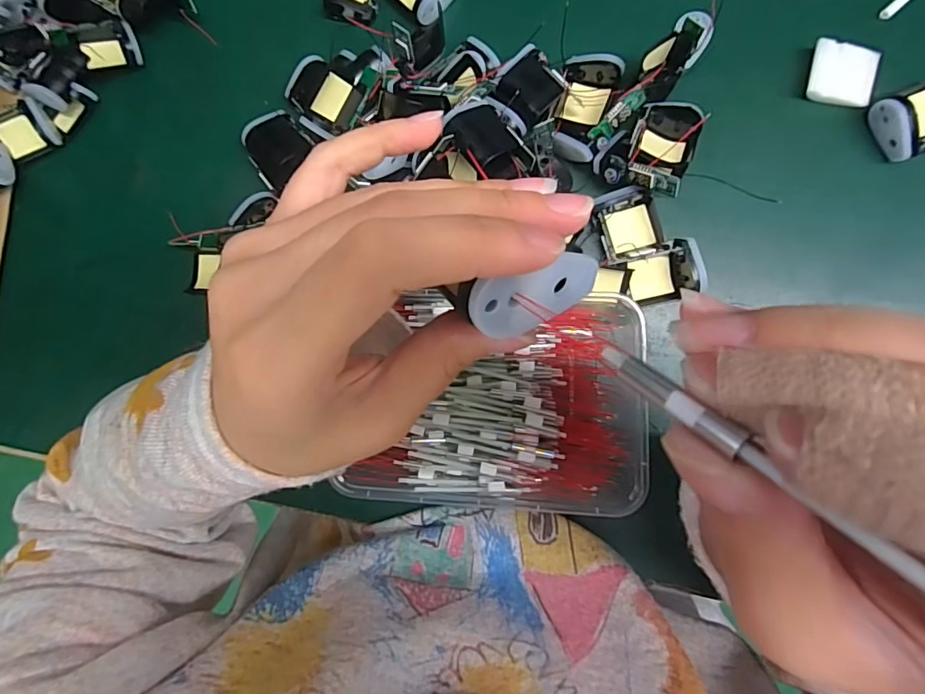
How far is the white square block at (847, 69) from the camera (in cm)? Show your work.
Opposite edges: (809, 67), (875, 81)
Actual size ≈ 4.0 cm
Size in pixels = √((875 - 809)² + (81 - 67)²) = 67 px
Focal length ≈ 510 px
Depth = focal length × actual size / size in pixels = 510 × 4.0 / 67 = 30.4 cm
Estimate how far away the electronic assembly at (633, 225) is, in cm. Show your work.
Opposite edges: (617, 189), (637, 256)
Actual size ≈ 4.2 cm
Size in pixels = √((637 - 617)² + (256 - 189)²) = 70 px
Depth = focal length × actual size / size in pixels = 510 × 4.2 / 70 = 30.6 cm
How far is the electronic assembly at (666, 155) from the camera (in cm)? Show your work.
Opposite edges: (682, 102), (653, 191)
Actual size ≈ 5.4 cm
Size in pixels = √((682 - 653)² + (191 - 102)²) = 94 px
Depth = focal length × actual size / size in pixels = 510 × 5.4 / 94 = 29.3 cm
